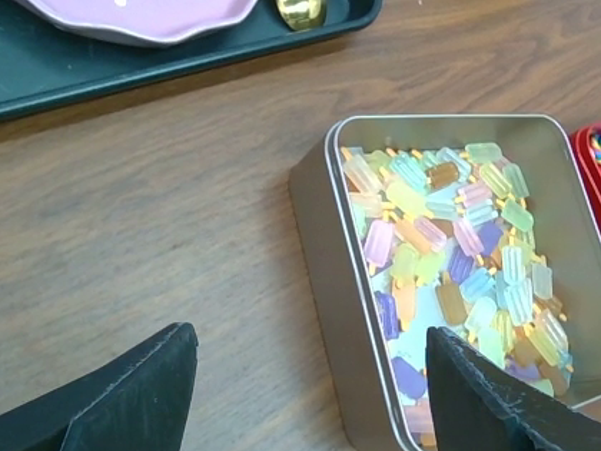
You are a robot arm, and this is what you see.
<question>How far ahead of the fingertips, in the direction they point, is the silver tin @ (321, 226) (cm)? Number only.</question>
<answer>13.0</answer>
